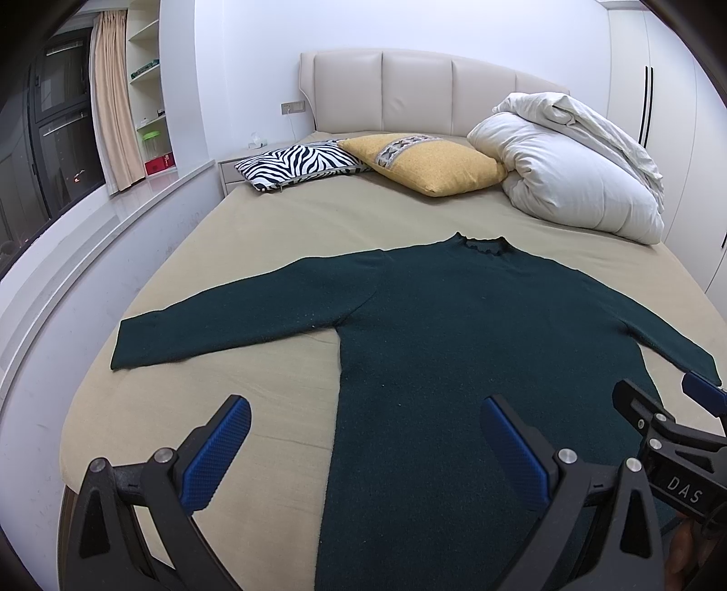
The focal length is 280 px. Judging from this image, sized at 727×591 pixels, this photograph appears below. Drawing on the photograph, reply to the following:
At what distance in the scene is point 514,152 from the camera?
0.544 m

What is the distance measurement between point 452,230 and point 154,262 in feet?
4.505

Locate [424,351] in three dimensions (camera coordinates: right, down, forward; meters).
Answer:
(0.061, 0.041, 0.274)

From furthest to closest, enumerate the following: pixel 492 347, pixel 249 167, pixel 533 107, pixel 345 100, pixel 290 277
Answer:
pixel 345 100, pixel 249 167, pixel 533 107, pixel 290 277, pixel 492 347

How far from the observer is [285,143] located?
1.588 metres

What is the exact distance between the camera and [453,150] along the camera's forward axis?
623 millimetres

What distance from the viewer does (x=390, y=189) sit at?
64.1 centimetres

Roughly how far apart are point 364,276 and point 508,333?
19.7 centimetres

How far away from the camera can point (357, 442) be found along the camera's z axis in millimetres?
207

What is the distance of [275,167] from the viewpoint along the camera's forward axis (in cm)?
65.3

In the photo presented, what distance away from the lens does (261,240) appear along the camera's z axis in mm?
466

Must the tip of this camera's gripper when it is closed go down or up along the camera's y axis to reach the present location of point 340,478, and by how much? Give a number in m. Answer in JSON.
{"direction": "down", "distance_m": 0.092}

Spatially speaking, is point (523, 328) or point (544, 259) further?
point (544, 259)

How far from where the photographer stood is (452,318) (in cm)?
30.8

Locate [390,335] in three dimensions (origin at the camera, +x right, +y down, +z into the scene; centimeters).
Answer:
(2.9, 2.6, 28.9)

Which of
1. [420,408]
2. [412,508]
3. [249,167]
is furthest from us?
[249,167]

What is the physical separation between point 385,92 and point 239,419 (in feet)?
6.211

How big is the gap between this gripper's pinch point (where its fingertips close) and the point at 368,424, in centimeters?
10.8

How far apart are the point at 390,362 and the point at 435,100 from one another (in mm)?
1735

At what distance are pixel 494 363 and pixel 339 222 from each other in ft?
1.244

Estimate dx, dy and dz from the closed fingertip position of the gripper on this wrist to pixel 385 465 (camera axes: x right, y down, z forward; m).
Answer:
(0.017, 0.082, 0.056)

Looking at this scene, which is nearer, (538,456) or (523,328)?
(538,456)

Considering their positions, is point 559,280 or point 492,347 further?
point 559,280

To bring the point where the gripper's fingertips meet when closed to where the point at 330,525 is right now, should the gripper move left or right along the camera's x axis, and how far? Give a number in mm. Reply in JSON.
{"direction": "left", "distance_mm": 24}

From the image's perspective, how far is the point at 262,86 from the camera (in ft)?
4.714

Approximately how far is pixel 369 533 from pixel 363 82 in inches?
78.49

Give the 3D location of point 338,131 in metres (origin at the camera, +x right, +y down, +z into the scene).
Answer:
(-0.170, -1.215, 1.588)
